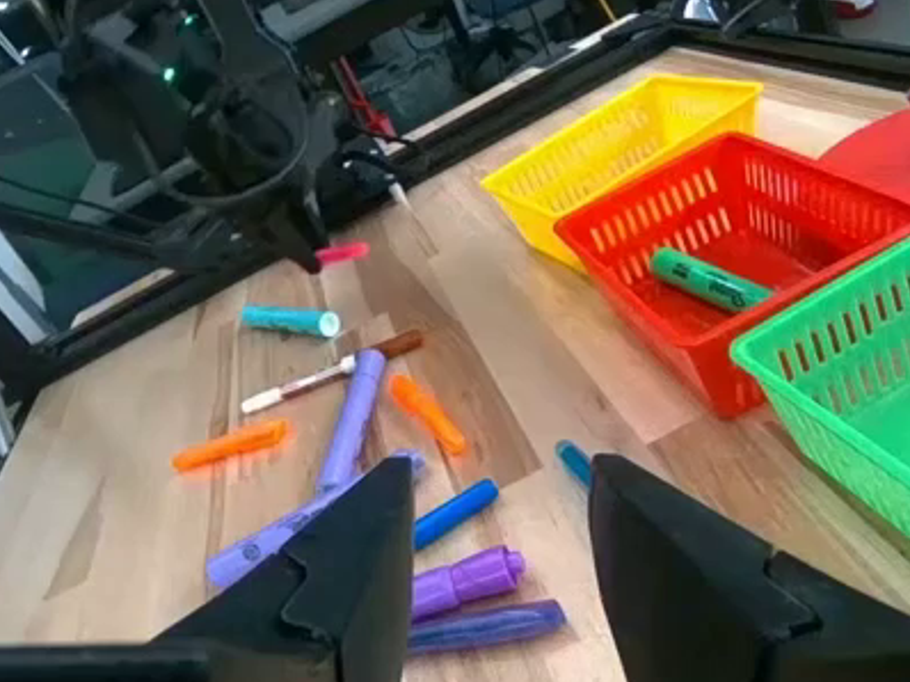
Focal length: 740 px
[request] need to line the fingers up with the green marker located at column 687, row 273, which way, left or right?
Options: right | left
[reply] right
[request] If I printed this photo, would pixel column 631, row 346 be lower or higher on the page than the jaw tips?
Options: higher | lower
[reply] higher
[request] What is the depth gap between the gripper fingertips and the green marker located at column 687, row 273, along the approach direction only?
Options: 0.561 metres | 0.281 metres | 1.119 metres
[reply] 0.281 metres
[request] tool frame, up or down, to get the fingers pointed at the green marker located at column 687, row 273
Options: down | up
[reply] down
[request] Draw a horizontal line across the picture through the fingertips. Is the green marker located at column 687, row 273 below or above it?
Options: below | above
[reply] above
